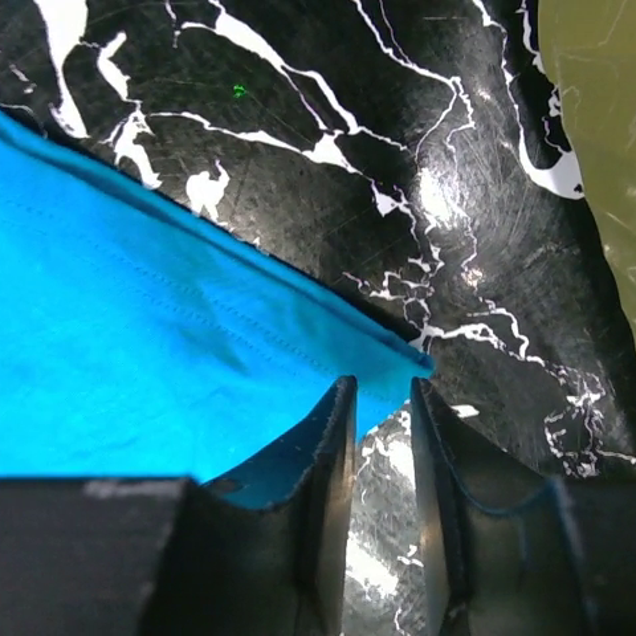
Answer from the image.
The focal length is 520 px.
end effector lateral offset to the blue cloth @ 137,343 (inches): left by 2.9
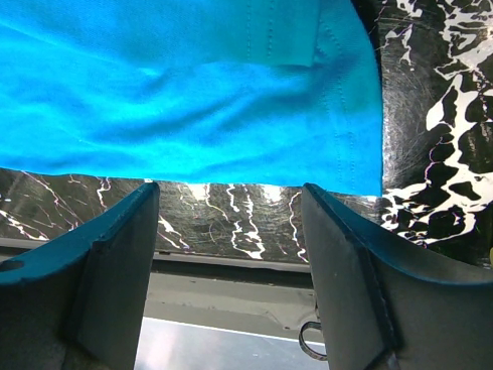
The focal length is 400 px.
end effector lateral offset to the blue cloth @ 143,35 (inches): left by 1.1
